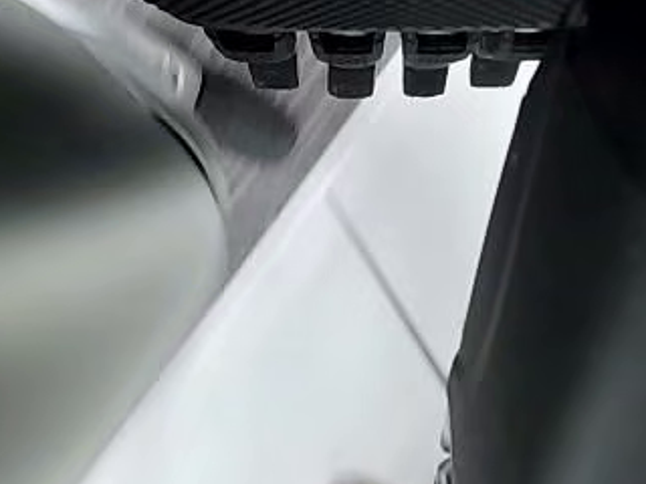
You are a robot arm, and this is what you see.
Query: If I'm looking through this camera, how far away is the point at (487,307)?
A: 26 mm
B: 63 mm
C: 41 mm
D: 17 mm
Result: B
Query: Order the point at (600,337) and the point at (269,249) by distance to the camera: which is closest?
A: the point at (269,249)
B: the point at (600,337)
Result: B
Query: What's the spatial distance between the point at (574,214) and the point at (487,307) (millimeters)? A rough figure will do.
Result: 19 mm
